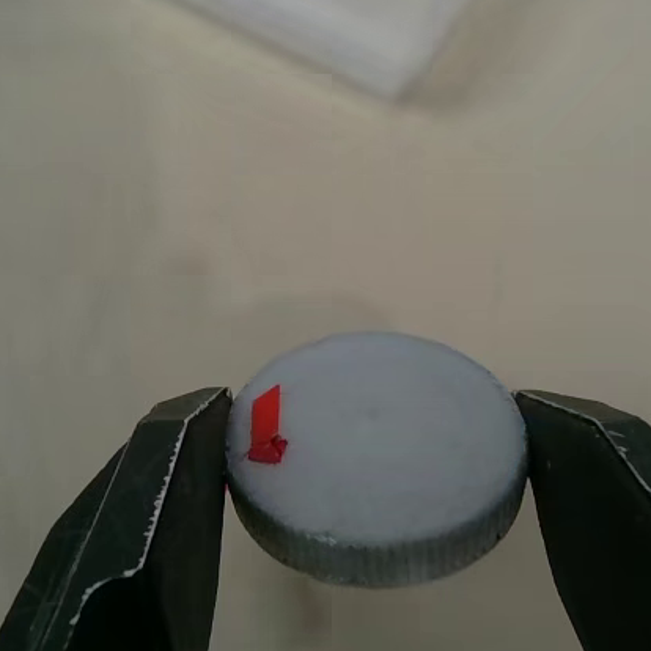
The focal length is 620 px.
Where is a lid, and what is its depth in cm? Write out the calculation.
Location: (378, 453)
Edges: (227, 459), (525, 459)
Span in pixels = 525 - 227 = 298 px
Actual span ≈ 4.2 cm
Depth = focal length × actual span / span in pixels = 620 × 4.2 / 298 = 8.7 cm
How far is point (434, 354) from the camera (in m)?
0.099
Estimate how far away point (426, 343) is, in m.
0.101
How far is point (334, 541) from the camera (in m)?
0.076
